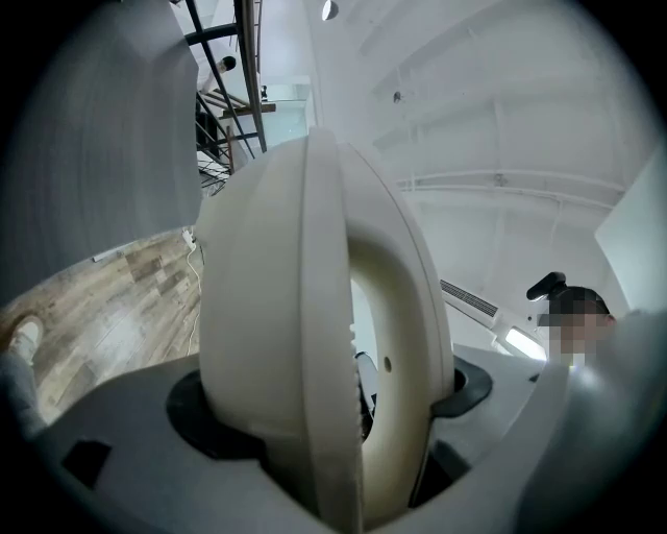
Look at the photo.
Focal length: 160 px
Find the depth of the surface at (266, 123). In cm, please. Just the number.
361.1
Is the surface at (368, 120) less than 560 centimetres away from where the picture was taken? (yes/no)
yes
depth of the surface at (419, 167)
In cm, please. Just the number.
247.5
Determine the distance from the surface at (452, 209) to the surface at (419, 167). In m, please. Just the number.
1.088
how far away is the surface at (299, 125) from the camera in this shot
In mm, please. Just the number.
3965
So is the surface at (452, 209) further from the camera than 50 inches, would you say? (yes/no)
yes
